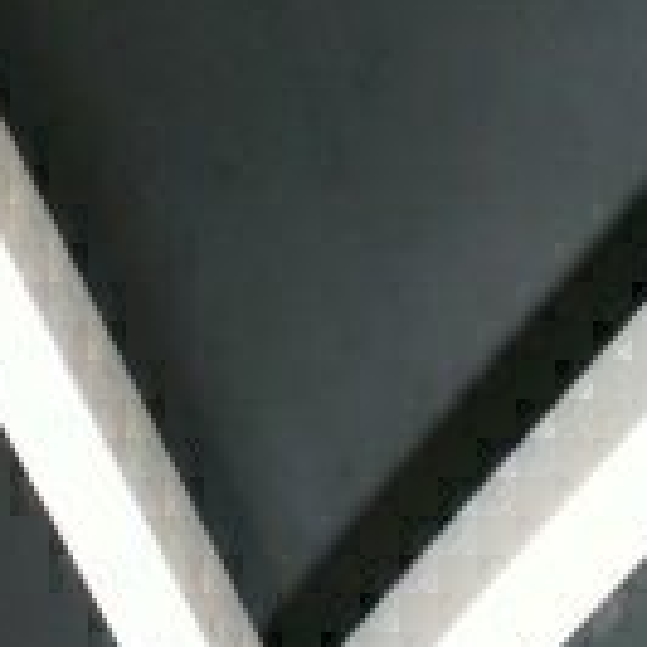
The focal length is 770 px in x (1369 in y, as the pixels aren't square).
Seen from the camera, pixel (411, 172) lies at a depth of 22.3 cm.
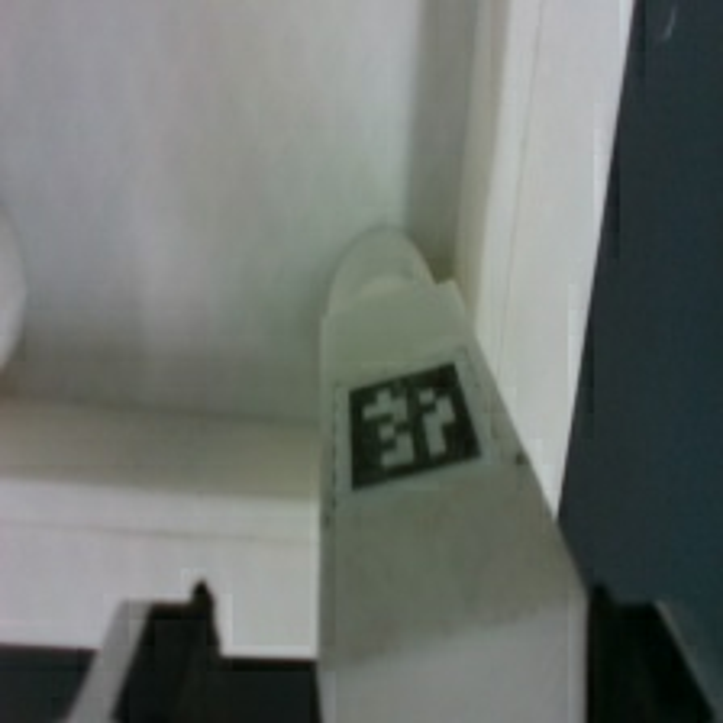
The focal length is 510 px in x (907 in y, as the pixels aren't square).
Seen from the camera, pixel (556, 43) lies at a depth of 11.3 cm.
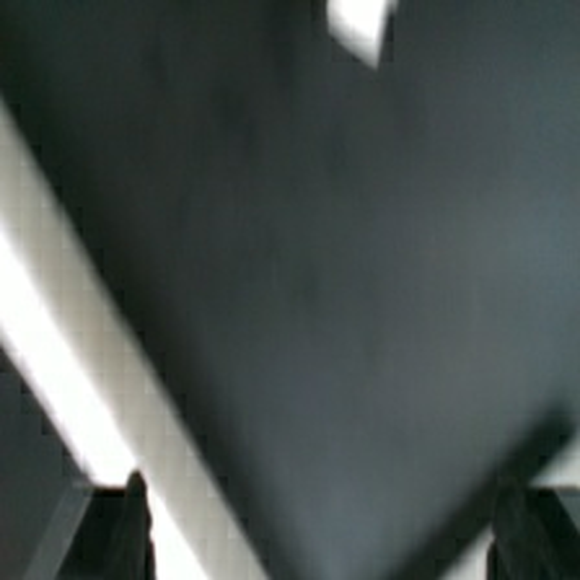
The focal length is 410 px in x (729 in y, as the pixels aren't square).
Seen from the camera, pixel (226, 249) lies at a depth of 18.5 cm.
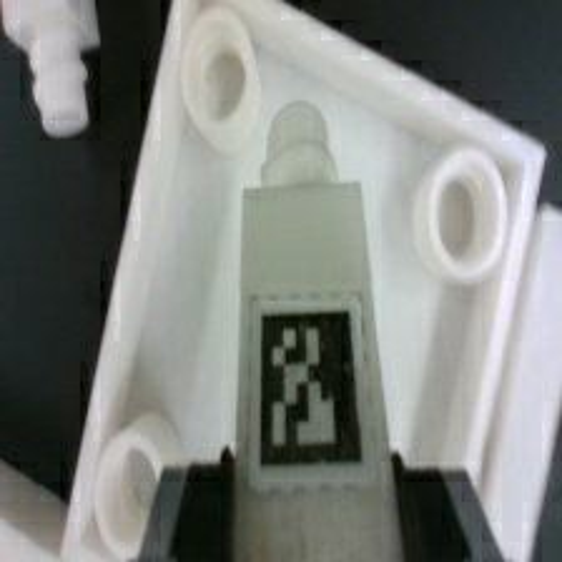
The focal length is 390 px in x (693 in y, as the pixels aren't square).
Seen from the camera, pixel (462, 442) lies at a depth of 18.0 cm.
